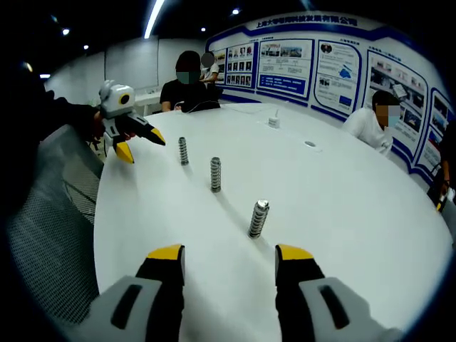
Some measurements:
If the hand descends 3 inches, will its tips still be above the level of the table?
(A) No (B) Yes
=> A
